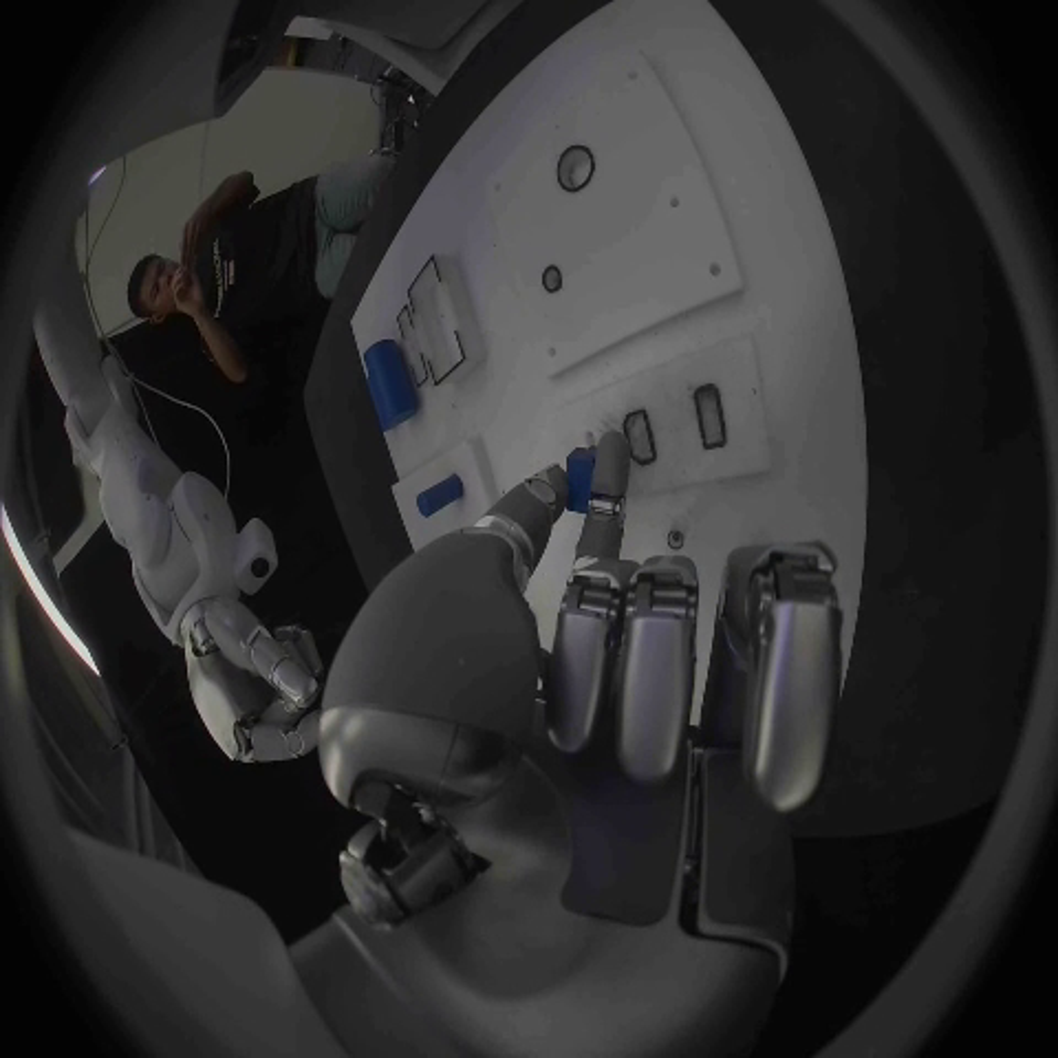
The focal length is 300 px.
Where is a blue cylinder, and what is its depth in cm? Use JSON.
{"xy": [391, 386], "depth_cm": 23.1}
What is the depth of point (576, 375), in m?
0.161
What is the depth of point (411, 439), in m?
0.277
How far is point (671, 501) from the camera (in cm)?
15.3
